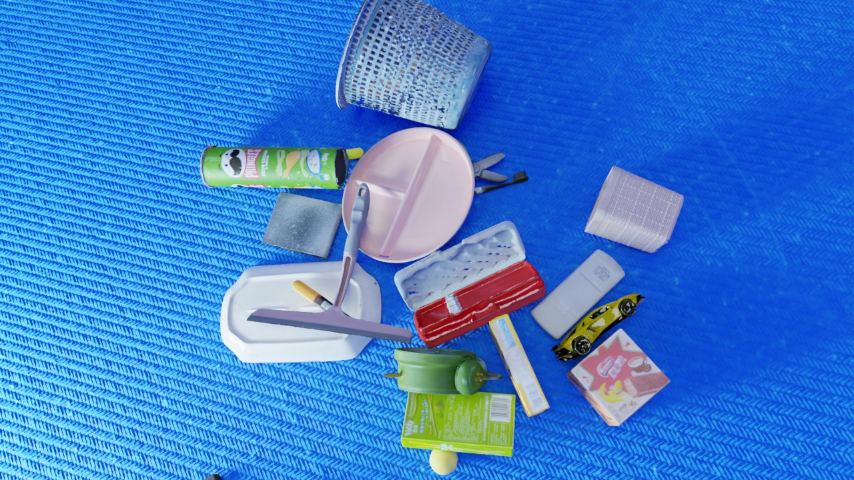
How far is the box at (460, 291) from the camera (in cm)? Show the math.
Edge pixels: (407, 307), (525, 252)
Physical size ≈ 19.3 cm
Size in pixels = √((525 - 407)² + (307 - 252)²) = 130 px
Focal length ≈ 610 px
Depth = focal length · physical size / size in pixels = 610 · 19.3 / 130 = 90.6 cm
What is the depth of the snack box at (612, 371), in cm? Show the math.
Edge pixels: (589, 402), (645, 353)
Physical size ≈ 10.4 cm
Size in pixels = √((645 - 589)² + (402 - 353)²) = 74 px
Depth = focal length · physical size / size in pixels = 610 · 10.4 / 74 = 85.7 cm
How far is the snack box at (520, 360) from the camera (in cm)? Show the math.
Edge pixels: (496, 317), (539, 413)
Physical size ≈ 15.0 cm
Size in pixels = √((539 - 496)² + (413 - 317)²) = 105 px
Depth = focal length · physical size / size in pixels = 610 · 15.0 / 105 = 87.1 cm
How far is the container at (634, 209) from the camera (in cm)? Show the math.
Edge pixels: (597, 197), (673, 229)
Physical size ≈ 12.4 cm
Size in pixels = √((673 - 597)² + (229 - 197)²) = 82 px
Depth = focal length · physical size / size in pixels = 610 · 12.4 / 82 = 92.2 cm
